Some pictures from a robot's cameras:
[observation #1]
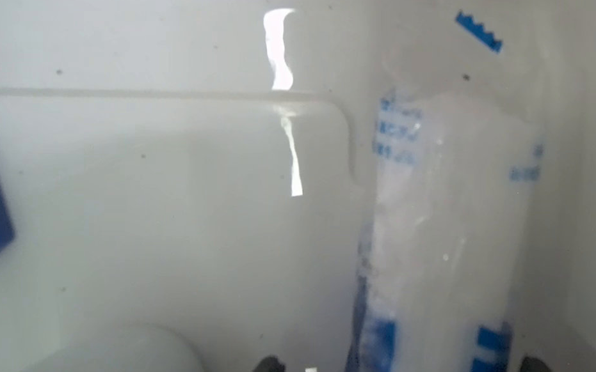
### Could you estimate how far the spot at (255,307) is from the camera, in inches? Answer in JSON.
{"result_in": 4.5}

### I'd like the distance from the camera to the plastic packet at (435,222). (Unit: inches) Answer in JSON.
{"result_in": 2.8}

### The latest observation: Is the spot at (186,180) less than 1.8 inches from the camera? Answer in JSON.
{"result": false}

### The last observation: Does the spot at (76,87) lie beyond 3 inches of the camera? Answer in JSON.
{"result": true}

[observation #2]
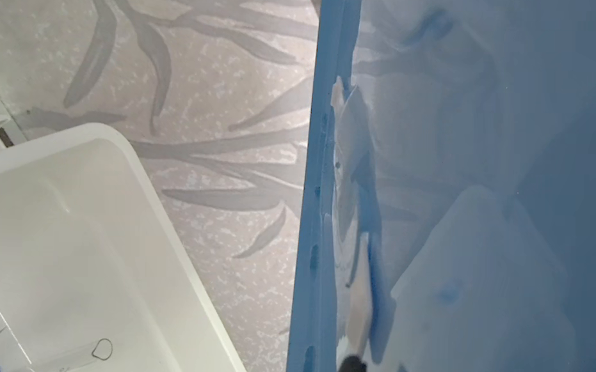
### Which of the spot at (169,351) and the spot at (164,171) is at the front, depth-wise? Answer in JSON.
{"result": "spot at (169,351)"}

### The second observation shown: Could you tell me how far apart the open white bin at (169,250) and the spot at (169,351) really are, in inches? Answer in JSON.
{"result_in": 3.8}

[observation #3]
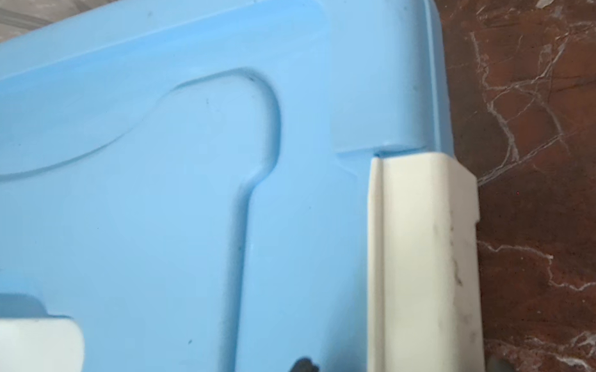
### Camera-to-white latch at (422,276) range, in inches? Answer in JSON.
{"result_in": 3.7}

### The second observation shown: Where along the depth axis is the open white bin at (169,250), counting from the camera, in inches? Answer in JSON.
{"result_in": 16.9}

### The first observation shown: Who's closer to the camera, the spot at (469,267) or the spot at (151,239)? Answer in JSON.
{"result": "spot at (469,267)"}

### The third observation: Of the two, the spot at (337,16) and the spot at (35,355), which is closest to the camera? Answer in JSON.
{"result": "spot at (337,16)"}

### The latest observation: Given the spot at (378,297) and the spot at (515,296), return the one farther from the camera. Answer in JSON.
{"result": "spot at (515,296)"}

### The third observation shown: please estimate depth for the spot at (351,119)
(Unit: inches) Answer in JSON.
{"result_in": 4.3}

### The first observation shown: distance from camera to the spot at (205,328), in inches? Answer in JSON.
{"result_in": 4.6}

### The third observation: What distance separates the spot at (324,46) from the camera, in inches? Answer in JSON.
{"result_in": 4.9}

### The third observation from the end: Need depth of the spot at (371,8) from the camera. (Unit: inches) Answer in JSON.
{"result_in": 3.7}

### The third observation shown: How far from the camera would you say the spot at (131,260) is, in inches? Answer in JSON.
{"result_in": 5.8}

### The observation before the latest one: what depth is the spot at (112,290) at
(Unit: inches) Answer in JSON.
{"result_in": 17.7}

